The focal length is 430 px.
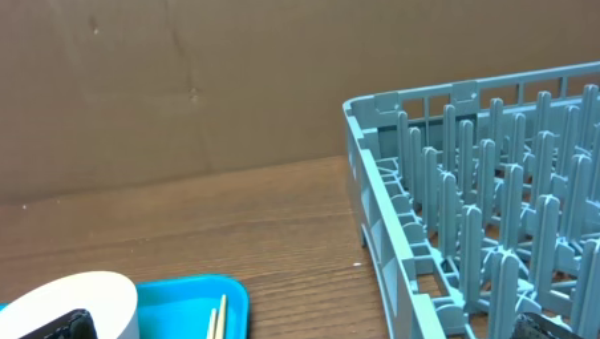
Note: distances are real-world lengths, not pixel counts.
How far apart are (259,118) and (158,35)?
170 millimetres

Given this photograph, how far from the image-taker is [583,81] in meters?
0.538

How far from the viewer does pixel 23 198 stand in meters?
0.660

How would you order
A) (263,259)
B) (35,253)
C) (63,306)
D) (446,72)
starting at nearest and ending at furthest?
(63,306), (263,259), (35,253), (446,72)

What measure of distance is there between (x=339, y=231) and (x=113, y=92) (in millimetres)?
367

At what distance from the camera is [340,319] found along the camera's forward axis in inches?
13.49

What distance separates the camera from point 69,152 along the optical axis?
2.058 feet

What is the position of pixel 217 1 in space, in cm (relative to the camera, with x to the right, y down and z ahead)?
(-10.4, -21.0, 54.3)

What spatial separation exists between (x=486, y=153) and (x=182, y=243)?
1.081 ft

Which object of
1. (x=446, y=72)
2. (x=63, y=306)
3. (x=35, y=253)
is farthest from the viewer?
(x=446, y=72)

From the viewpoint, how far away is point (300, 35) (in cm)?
56.3

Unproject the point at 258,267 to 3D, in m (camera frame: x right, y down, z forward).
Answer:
(-0.041, 0.096, 0.420)

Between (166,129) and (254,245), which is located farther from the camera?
(166,129)

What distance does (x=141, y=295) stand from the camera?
39.1cm

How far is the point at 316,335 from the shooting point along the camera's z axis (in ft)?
1.084

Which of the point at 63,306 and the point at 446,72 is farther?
the point at 446,72

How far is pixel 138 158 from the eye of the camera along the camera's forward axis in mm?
633

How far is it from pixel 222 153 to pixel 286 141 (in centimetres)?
9.5

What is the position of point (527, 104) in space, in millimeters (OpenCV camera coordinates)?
(278, -79, 522)

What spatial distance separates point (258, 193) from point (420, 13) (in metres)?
0.313

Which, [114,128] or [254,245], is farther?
[114,128]

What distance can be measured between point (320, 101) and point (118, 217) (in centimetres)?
31.2

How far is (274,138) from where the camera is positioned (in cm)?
62.4
